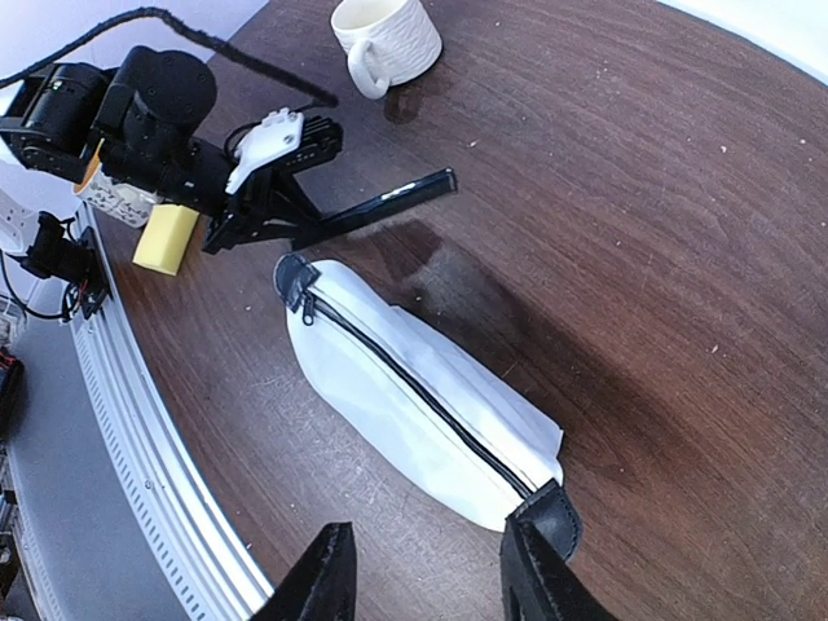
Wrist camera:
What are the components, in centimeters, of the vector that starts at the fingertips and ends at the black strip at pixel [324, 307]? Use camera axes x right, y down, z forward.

-5.8, -5.5, 16.3

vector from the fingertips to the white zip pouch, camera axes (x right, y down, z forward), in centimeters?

0.8, -0.3, 11.1

